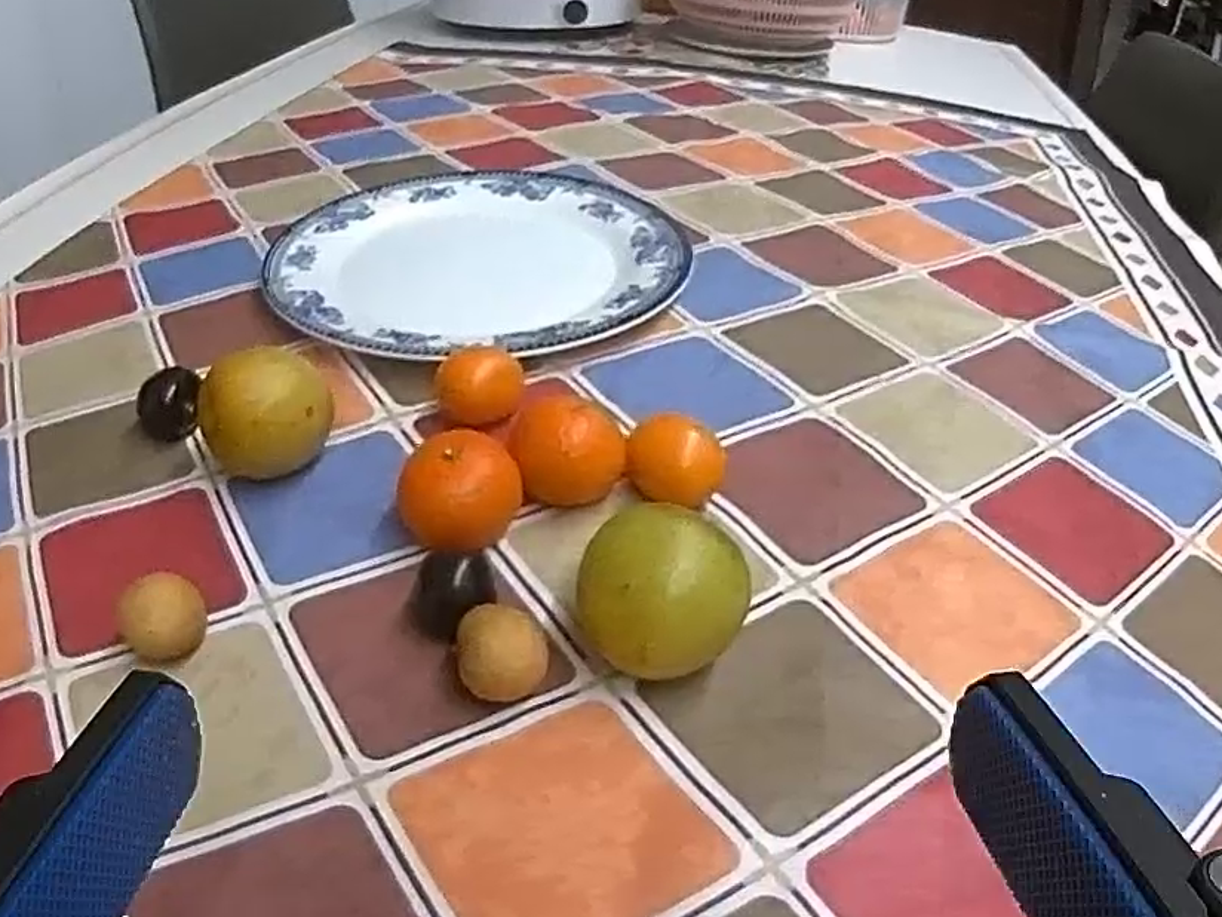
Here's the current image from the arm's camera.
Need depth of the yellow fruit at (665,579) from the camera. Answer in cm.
23.4 cm
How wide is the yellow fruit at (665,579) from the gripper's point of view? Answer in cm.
4.6 cm
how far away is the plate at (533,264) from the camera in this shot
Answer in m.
0.467 m
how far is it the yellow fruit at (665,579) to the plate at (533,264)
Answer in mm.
265 mm
